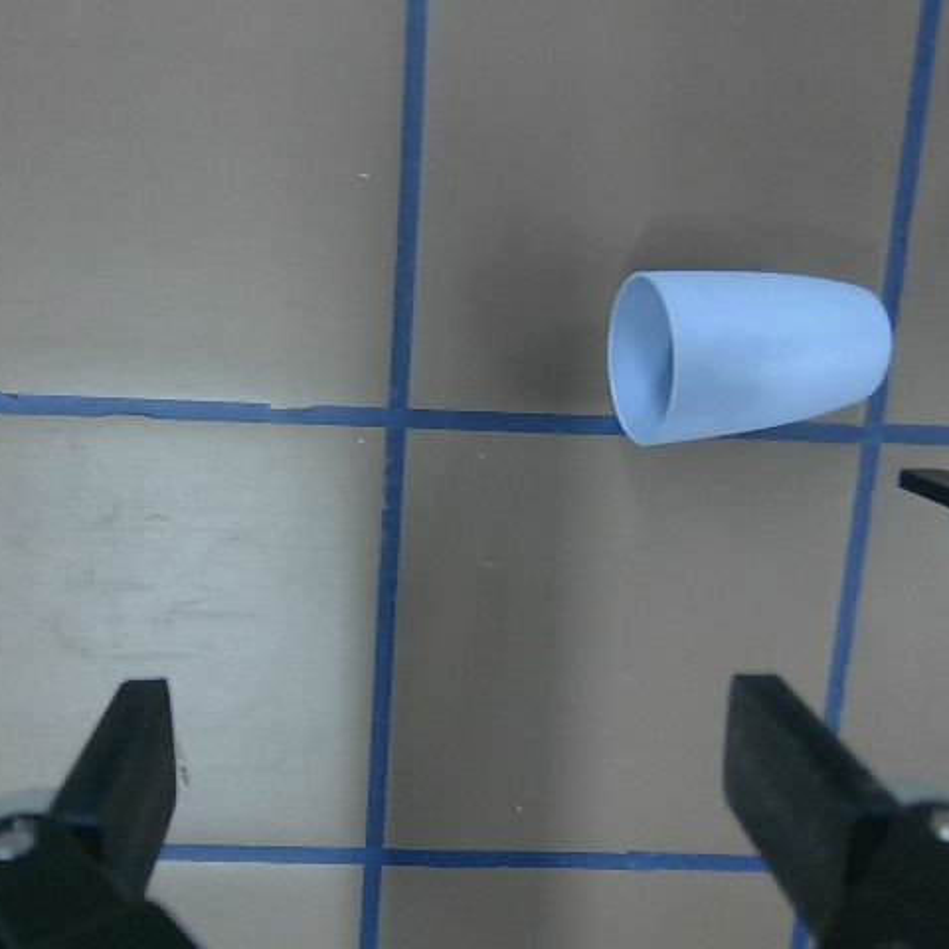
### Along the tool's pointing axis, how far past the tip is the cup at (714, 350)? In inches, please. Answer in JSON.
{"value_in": 9.5}

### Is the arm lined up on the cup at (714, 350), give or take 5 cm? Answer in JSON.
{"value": false}

